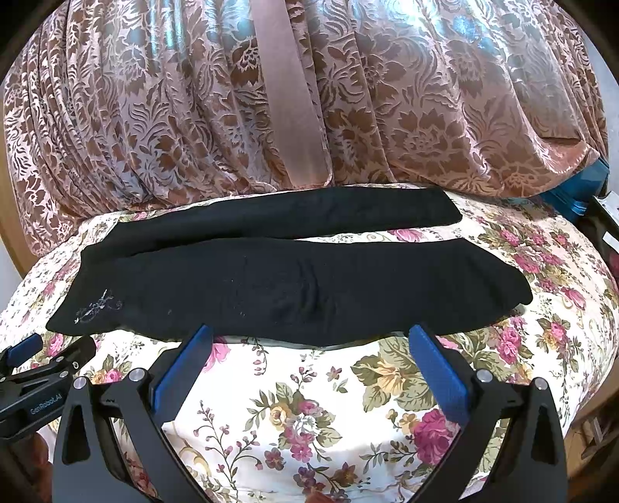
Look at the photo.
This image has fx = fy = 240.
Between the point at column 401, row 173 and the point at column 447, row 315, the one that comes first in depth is the point at column 447, row 315.
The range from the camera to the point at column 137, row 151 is 43.9 cm.
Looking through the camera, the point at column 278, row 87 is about 38.3 cm away.
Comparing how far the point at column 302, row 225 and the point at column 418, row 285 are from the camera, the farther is the point at column 302, row 225.
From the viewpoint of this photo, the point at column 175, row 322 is 25.2 cm away.
